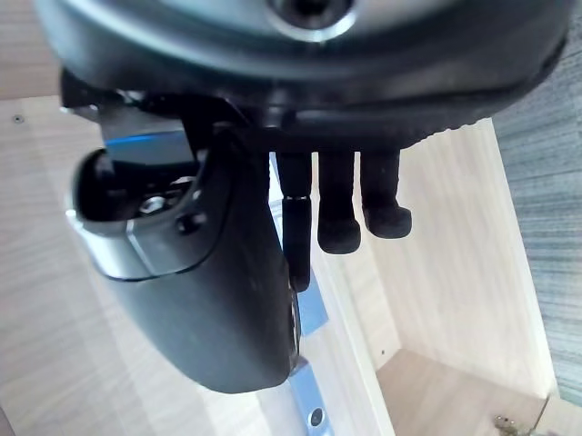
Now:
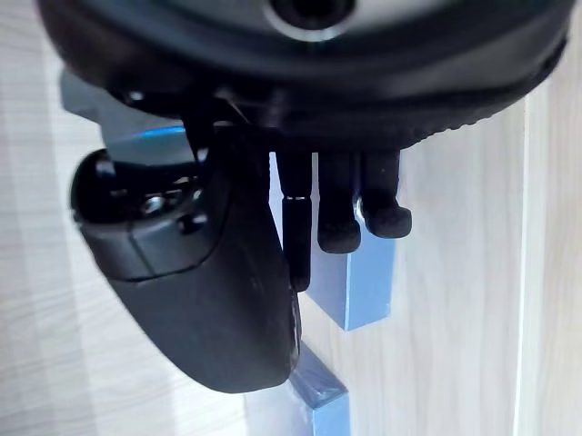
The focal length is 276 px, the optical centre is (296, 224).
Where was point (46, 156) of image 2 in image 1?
[84, 278]
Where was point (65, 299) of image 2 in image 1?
[119, 366]
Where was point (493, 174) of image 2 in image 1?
hidden
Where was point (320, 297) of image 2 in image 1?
hidden
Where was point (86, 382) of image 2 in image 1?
[146, 418]
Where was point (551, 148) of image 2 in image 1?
hidden
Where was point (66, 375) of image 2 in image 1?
[132, 417]
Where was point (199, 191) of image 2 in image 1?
on the gripper
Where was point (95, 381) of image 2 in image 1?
[152, 416]
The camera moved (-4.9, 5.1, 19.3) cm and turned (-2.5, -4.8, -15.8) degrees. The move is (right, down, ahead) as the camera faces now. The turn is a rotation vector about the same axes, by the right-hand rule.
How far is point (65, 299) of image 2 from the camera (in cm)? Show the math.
Match in image 1: (119, 366)
Lens distortion: small
With the camera's turn undone = (119, 366) rotated by (2.5, 4.8, 15.8) degrees = (125, 298)
Shift in x = 125 - 65 = 60 px
Pixels from centre = 125 - 296 = -171 px
Depth = (focal length · move right - pixels from centre · move ahead) / shift = (276 · (-4.9) - (-171) · 19.3) / 60 = (-1352.4 - (-3300.3)) / 60 = 1947.9 / 60 = 32.5 cm
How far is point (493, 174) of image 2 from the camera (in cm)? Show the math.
Match in image 1: hidden, so can't triangulate
Estimated depth ≈ 14.5 cm
